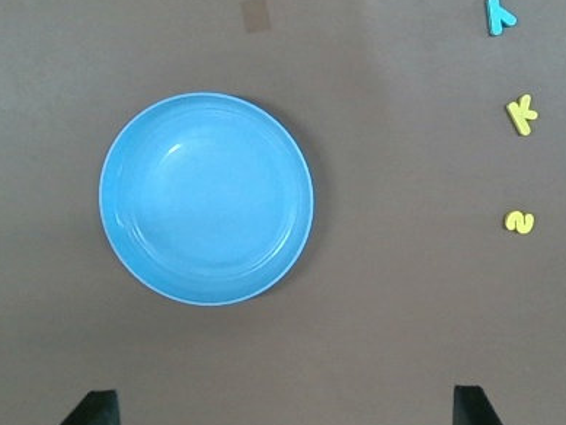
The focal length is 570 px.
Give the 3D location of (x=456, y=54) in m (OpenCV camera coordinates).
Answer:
(0.159, -0.145, 0.500)

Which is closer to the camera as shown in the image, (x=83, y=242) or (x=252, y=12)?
(x=252, y=12)

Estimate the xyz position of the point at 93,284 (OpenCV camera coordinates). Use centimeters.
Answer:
(-18.6, 7.1, 57.4)

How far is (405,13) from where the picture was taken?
499 mm

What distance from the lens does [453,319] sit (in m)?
0.54

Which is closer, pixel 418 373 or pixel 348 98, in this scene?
pixel 348 98

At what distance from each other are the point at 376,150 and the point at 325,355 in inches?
8.21

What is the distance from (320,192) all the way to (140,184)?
0.17m

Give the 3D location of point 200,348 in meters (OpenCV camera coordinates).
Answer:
(-0.082, 0.135, 0.575)

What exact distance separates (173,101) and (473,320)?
0.35m

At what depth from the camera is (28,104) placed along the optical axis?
0.55 m

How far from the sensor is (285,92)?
52.2 cm

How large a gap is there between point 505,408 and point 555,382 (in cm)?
5.5

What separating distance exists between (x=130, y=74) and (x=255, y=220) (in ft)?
0.59

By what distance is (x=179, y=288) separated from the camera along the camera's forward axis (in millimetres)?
546

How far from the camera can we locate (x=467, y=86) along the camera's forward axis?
19.85 inches

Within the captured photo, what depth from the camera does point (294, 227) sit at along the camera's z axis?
52.9 cm

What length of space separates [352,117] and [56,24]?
0.953ft

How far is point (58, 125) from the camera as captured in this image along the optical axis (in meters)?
0.55

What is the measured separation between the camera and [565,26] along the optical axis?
48.6 centimetres

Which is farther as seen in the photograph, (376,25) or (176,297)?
(176,297)
